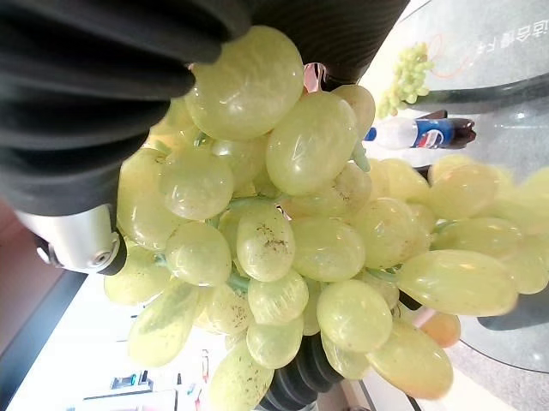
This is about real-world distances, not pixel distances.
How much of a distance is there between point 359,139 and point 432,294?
0.059m

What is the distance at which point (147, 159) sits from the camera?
0.095 metres

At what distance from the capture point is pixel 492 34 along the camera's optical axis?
0.531 m

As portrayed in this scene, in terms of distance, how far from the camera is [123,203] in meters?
0.088

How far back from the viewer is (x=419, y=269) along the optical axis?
98 mm

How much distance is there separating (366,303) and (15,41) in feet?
0.353

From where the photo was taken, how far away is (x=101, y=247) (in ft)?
0.233

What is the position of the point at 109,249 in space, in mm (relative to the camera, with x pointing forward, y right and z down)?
(74, -42, 9)

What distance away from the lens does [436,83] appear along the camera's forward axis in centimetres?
66.8

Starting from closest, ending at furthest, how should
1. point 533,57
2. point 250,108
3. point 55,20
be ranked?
point 55,20 < point 250,108 < point 533,57

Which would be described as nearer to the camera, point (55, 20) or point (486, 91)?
point (55, 20)

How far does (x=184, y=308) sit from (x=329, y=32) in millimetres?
98

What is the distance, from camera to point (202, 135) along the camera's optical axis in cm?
9.2

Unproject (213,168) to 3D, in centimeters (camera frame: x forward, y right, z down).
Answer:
(8.1, -1.5, -1.5)

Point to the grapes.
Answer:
(292, 240)

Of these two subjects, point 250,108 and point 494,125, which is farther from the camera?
point 494,125

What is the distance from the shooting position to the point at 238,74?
63 mm

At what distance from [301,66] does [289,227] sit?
0.155ft
